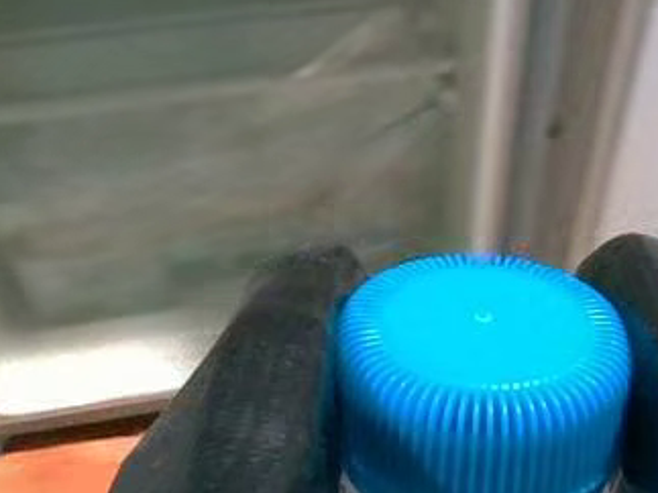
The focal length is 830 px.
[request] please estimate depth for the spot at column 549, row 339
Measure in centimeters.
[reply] Approx. 7.6 centimeters
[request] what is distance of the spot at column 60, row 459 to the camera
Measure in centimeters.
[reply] Approx. 69.0 centimeters
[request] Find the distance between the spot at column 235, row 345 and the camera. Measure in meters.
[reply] Approx. 0.072 meters
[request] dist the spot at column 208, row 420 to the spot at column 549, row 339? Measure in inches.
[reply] Approx. 1.3 inches
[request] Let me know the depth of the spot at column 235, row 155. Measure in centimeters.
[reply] Approx. 61.8 centimeters
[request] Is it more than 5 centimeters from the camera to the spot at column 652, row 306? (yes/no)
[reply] Yes
